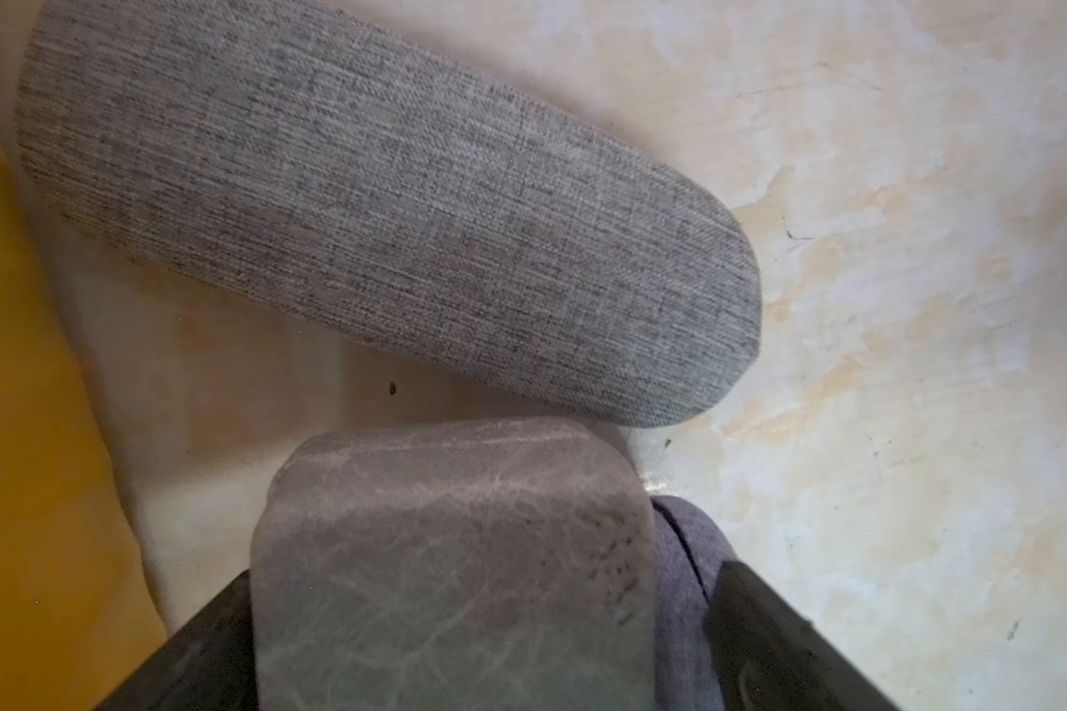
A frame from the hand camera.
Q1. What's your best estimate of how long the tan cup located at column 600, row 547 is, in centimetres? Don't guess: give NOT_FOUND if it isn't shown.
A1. NOT_FOUND

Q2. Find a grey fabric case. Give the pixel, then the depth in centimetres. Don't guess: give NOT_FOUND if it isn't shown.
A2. column 384, row 194, 9.4 cm

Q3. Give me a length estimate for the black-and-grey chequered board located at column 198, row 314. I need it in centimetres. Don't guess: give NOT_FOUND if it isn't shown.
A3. NOT_FOUND

